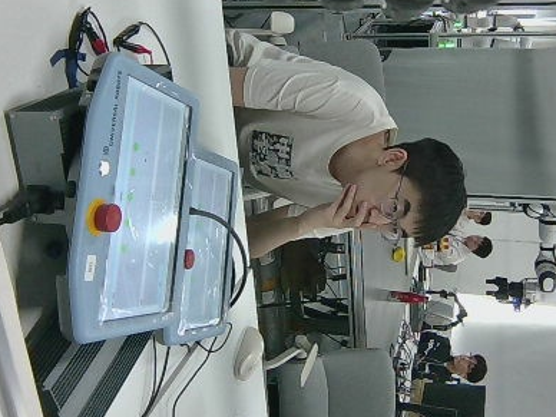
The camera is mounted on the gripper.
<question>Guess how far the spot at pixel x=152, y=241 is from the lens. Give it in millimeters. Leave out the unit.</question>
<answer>814</answer>
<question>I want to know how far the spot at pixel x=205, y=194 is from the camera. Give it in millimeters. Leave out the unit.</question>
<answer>990</answer>
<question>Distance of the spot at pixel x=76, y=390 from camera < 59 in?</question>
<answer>Yes</answer>
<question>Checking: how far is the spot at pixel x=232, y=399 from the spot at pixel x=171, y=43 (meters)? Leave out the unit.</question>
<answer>0.697</answer>
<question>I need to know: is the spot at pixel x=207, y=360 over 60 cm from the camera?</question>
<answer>Yes</answer>
